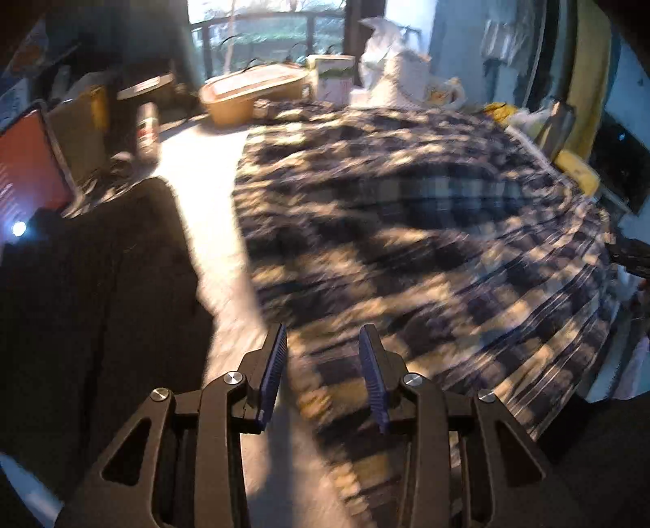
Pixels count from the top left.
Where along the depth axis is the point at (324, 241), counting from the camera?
Roughly 148 millimetres

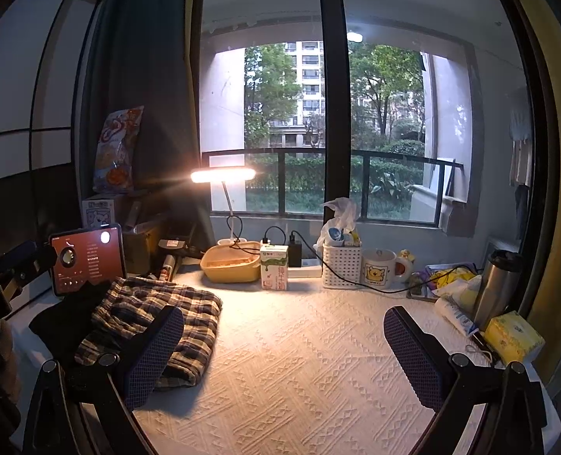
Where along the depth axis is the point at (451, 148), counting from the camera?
Roughly 1874 millimetres

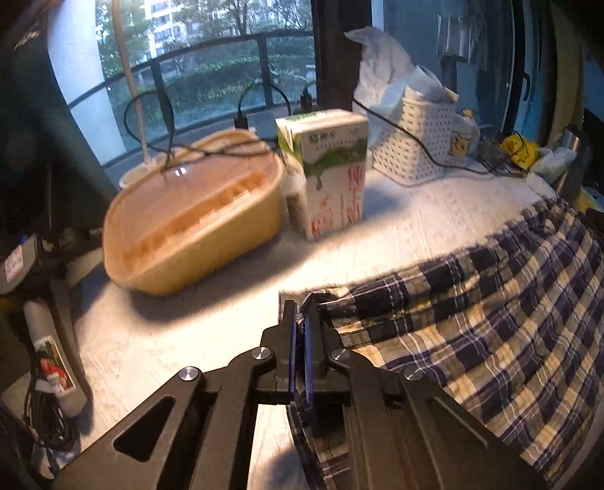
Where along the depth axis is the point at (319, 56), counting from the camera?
Roughly 271 millimetres

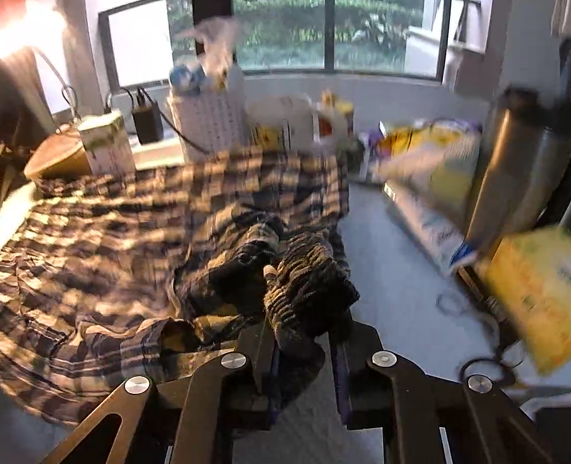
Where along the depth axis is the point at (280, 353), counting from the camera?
Roughly 87 millimetres

